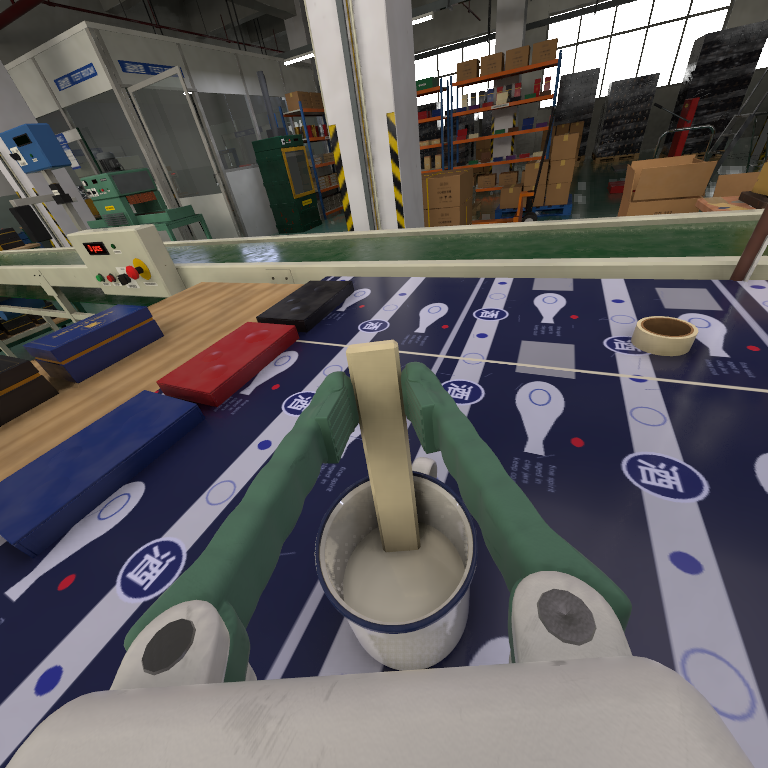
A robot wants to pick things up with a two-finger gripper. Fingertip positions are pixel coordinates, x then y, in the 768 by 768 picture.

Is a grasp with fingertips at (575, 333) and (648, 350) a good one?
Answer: No

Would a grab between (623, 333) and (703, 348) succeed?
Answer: Yes

